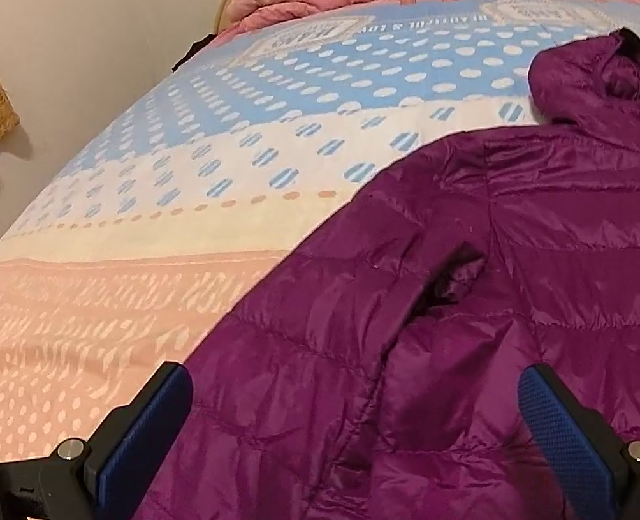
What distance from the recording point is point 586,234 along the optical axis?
20.2 cm

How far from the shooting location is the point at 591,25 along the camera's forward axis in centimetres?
53.5

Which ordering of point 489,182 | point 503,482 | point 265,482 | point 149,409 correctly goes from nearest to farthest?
point 149,409 → point 503,482 → point 265,482 → point 489,182

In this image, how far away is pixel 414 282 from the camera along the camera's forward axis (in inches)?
7.24

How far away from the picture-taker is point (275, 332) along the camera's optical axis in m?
0.219

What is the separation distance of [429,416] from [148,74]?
232.2 centimetres

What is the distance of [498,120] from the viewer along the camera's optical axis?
343 millimetres

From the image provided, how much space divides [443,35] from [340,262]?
22.92 inches

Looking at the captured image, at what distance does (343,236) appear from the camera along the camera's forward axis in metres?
0.247

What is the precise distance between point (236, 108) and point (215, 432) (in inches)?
19.56

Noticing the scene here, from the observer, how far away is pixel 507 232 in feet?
0.726

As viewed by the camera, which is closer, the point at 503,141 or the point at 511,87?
the point at 503,141

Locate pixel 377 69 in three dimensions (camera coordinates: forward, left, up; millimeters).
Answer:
(527, -81, 281)

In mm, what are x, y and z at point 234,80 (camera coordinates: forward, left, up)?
(709, 175, 354)

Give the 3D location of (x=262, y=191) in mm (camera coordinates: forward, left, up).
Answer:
(364, 54, 64)

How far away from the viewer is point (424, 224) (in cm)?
22.8

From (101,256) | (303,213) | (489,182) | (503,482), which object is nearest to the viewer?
(503,482)

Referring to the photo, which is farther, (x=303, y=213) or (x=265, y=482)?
(x=303, y=213)

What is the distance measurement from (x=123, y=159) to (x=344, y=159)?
0.407m

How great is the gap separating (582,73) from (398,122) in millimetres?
222

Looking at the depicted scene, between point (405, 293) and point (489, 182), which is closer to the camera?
point (405, 293)

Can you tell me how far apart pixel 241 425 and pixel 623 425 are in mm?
181

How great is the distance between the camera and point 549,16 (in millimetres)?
602
